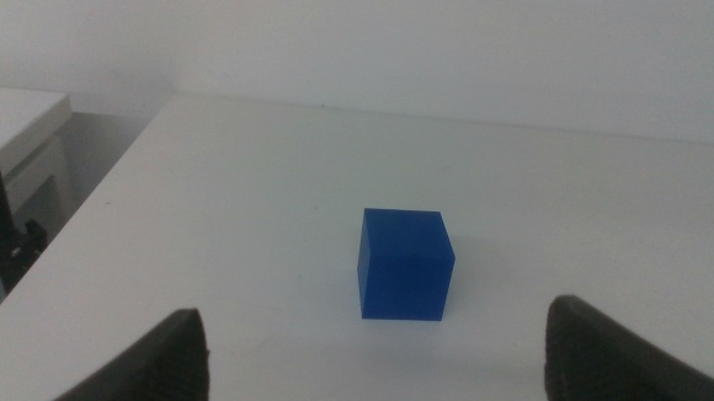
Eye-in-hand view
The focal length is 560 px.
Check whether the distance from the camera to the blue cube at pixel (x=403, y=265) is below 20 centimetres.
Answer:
No
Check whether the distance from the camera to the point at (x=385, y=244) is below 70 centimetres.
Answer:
Yes
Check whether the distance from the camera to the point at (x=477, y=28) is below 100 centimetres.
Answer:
Yes
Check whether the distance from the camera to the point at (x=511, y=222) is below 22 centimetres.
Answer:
No
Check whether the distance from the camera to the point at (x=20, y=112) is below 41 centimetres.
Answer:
No
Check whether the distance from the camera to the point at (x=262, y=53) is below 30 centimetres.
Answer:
No
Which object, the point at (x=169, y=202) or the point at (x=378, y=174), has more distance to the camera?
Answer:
The point at (x=378, y=174)
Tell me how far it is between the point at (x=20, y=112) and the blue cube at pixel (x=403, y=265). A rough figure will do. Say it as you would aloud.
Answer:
Forty-seven centimetres
